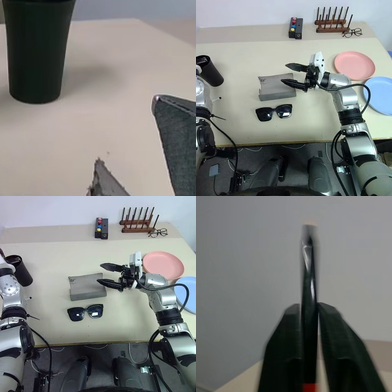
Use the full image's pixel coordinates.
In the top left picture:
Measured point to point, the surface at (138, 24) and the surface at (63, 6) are 16.2 inches apart.
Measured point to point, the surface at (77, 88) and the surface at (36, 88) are 2.7 inches apart.
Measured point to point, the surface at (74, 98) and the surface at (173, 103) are 14.6 inches apart.
